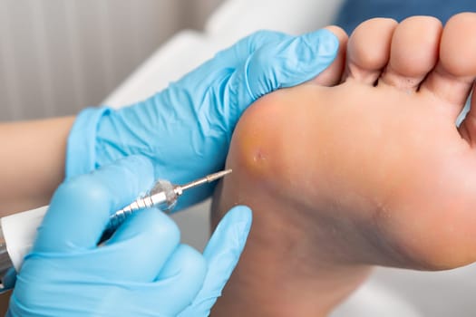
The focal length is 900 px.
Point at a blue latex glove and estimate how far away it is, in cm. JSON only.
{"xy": [197, 109], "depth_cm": 35.1}
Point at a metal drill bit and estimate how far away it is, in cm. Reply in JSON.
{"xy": [201, 181], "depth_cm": 29.7}
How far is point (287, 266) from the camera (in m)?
0.336
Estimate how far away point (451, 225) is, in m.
0.282
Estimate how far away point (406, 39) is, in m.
0.293
